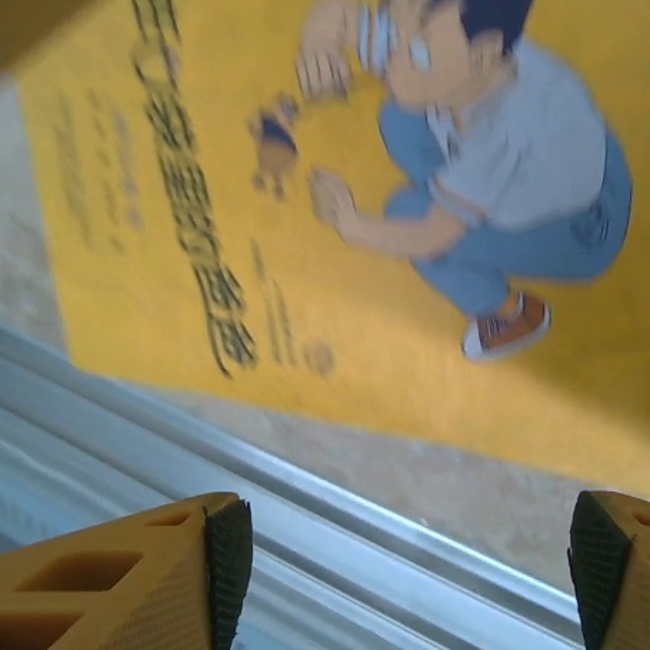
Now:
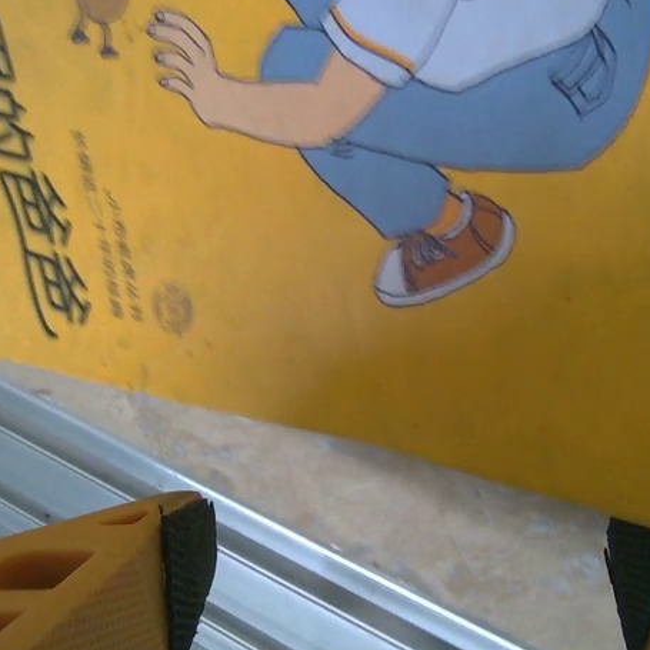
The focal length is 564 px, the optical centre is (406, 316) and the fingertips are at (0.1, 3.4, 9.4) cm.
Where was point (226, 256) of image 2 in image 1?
[358, 325]
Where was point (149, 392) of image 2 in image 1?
[300, 413]
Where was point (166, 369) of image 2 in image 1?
[312, 397]
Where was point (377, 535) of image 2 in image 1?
[455, 511]
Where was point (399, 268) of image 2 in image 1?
[477, 336]
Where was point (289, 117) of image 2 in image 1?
[404, 240]
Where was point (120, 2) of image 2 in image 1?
[289, 163]
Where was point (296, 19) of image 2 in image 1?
[408, 181]
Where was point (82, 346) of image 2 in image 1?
[249, 381]
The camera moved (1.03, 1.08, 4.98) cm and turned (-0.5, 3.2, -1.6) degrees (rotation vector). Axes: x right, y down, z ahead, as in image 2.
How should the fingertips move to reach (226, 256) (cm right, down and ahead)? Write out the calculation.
Same point in image 1: (358, 325)
Lens distortion: small
Corrected for the turn = (358, 325) rotated by (0.5, -3.2, 1.6) degrees = (326, 318)
Disparity in x = 326 - 226 = 100 px
Pixels from centre = 326 - 406 = -80 px
Depth = (focal length × move right - pixels from centre × move ahead) / disparity = (564 × 1.03 - (-80) × 4.98) / 100 = (580.92 - (-398.4)) / 100 = 979.32 / 100 = 9.8 cm
Right of the camera = (x - centre x) × depth / focal length = (226 - 406) × 9.8 / 564 = -3.1 cm
Down from the camera = (y - centre y) × depth / focal length = (256 - 316) × 9.8 / 564 = -1.0 cm
Offset = (right, down, depth) - fingertips = (-3.1, -1.0, 9.8) - (0.1, 3.4, 9.4) = (-3.2, -4.4, 0.4) cm
Between the fingers? no
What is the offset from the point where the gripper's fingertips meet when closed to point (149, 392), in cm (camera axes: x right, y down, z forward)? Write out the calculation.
Same point in image 1: (300, 413)
Lens distortion: small
Corrected for the turn = (300, 413) rotated by (0.5, -3.2, 1.6) degrees = (265, 406)
Disparity in x = 265 - 149 = 116 px
Pixels from centre = 265 - 406 = -141 px
Depth = (focal length × move right - pixels from centre × move ahead) / disparity = (564 × 1.03 - (-141) × 4.98) / 116 = (580.92 - (-702.18)) / 116 = 1283.1 / 116 = 11.1 cm
Right of the camera = (x - centre x) × depth / focal length = (149 - 406) × 11.1 / 564 = -5.1 cm
Down from the camera = (y - centre y) × depth / focal length = (392 - 316) × 11.1 / 564 = 1.5 cm
Offset = (right, down, depth) - fingertips = (-5.1, 1.5, 11.1) - (0.1, 3.4, 9.4) = (-5.2, -1.9, 1.7) cm
Between the fingers? no
